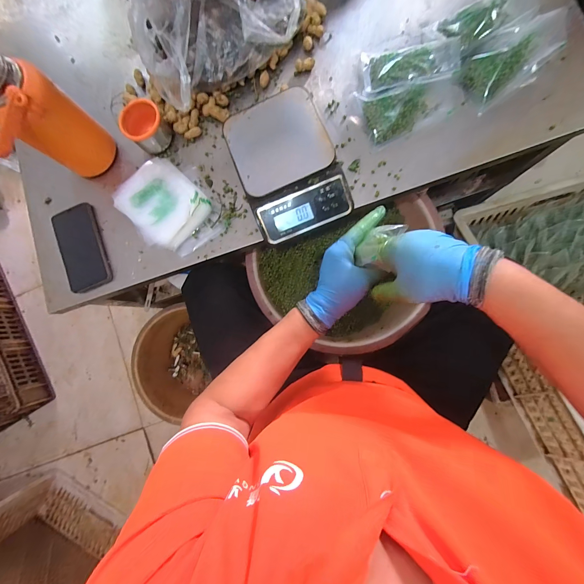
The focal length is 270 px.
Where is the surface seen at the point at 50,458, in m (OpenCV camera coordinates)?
(-0.866, 0.595, 0.981)

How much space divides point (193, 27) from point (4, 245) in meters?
1.234

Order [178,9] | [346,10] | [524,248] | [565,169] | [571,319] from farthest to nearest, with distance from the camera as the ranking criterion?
[565,169], [524,248], [346,10], [178,9], [571,319]

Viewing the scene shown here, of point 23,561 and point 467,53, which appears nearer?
point 467,53

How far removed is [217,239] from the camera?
470 mm

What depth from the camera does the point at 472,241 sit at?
57.1 cm

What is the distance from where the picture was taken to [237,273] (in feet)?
1.720

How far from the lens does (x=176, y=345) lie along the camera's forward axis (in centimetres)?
93.0

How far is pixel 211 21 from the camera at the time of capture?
1.453 feet

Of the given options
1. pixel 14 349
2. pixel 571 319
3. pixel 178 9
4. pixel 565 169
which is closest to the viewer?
pixel 571 319

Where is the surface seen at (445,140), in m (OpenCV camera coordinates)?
(0.246, -0.242, 0.437)

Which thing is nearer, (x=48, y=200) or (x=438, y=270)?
(x=438, y=270)

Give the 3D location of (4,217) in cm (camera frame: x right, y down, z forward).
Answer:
(-118.3, -30.8, 112.8)

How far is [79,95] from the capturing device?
545mm

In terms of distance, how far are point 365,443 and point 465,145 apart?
460 mm

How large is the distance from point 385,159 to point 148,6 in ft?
1.329

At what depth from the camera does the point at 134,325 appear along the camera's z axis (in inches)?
38.94

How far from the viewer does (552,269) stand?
57.3cm

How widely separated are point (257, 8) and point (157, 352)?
33.93 inches

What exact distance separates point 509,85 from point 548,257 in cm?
34.8

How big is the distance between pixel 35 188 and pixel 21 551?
3.799 ft

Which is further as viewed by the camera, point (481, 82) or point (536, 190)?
point (536, 190)

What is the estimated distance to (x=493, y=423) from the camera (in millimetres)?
814
